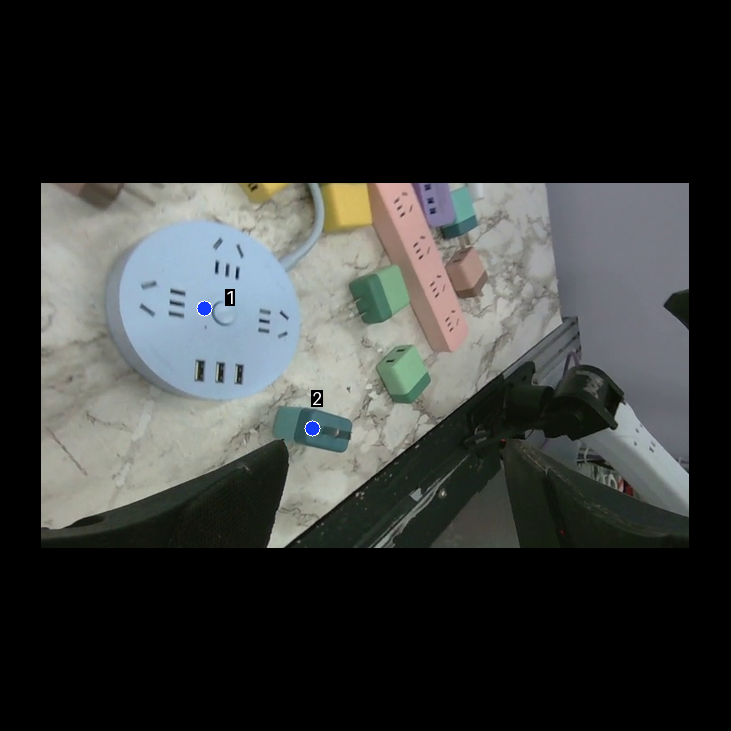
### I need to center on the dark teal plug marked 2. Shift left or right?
Left.

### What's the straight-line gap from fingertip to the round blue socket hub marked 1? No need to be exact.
~16 centimeters.

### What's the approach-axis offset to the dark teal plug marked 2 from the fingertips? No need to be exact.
~8 centimeters.

